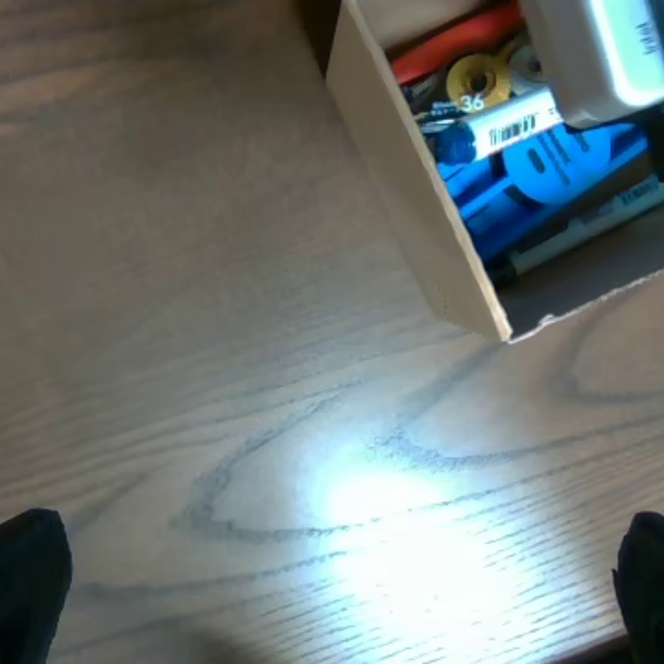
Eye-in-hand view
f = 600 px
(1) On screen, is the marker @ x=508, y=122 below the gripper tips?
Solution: No
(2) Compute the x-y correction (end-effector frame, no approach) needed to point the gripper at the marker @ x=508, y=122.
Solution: Right by 0.076 m, up by 0.039 m
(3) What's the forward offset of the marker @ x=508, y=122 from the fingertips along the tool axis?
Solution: Approx. 0.211 m
